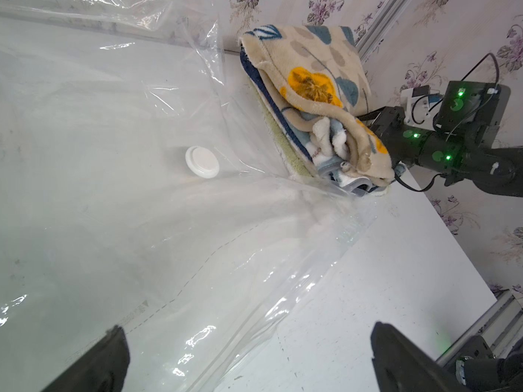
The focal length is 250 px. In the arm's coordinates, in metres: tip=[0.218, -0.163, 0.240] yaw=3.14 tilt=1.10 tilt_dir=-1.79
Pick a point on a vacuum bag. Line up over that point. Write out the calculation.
Vacuum bag: pixel (55, 176)
Spot straight below the gripper: (173, 360)
Offset right in the image ≈ -0.175 m
Offset up in the image ≈ 0.182 m
Image right, in the arm's axes = (cos(yaw), sin(yaw)) = (cos(3.14), sin(3.14)) = (-1.000, 0.002)
Image up, in the arm's axes = (-sin(yaw), cos(yaw)) = (-0.002, -1.000)
Move = offset right × image right + offset up × image up = -0.175 × (-1.000, 0.002) + 0.182 × (-0.002, -1.000) = (0.175, -0.182) m
Goal = tip + move = (0.218, -0.163) + (0.175, -0.182) = (0.393, -0.345) m
Distance to move = √(0.175² + (-0.182)²) = 0.252 m
Already lined up (within 0.02 m)? 0.252 ≥ 0.02, so no
